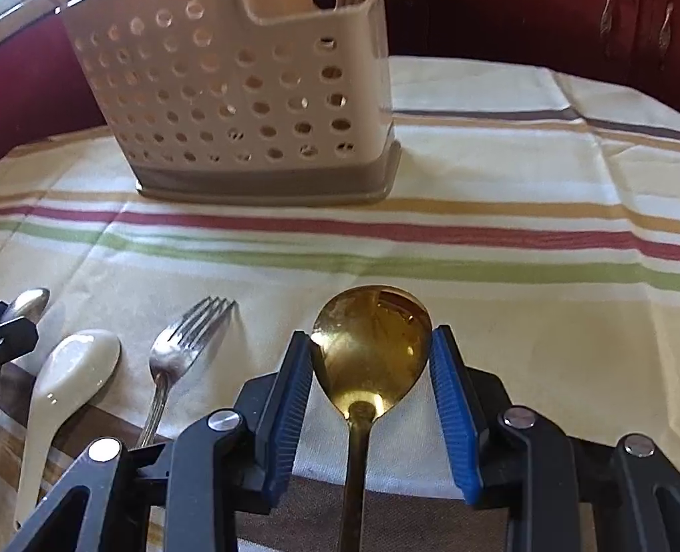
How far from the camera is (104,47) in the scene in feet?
0.571

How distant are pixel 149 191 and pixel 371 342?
0.219 meters

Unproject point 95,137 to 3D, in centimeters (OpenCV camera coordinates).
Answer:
(-26.4, -14.0, 36.3)

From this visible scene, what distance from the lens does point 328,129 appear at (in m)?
0.192

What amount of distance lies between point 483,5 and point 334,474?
0.643 metres

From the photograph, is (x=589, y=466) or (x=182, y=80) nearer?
(x=589, y=466)

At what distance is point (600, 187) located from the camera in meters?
0.197

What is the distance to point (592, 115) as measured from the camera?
0.879 feet

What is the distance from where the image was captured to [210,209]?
24.2 cm

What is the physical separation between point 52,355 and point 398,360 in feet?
0.562

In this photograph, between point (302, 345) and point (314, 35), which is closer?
point (302, 345)

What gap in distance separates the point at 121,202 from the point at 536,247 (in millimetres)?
273

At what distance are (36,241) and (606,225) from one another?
1.294 feet

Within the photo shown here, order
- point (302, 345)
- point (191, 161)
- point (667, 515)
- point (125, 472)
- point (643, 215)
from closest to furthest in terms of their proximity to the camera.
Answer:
1. point (667, 515)
2. point (125, 472)
3. point (302, 345)
4. point (643, 215)
5. point (191, 161)

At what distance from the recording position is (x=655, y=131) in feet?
0.787

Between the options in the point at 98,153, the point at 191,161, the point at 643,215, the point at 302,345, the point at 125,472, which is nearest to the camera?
the point at 125,472

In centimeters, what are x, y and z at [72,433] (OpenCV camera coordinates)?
(-13.0, 7.9, 15.7)

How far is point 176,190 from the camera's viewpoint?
25.4 cm

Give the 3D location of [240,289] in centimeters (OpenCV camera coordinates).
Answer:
(-4.9, 0.7, 19.8)

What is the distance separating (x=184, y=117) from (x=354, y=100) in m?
0.096

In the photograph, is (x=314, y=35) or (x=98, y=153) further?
(x=98, y=153)

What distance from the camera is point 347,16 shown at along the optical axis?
0.475ft

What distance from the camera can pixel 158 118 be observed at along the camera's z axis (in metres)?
0.207
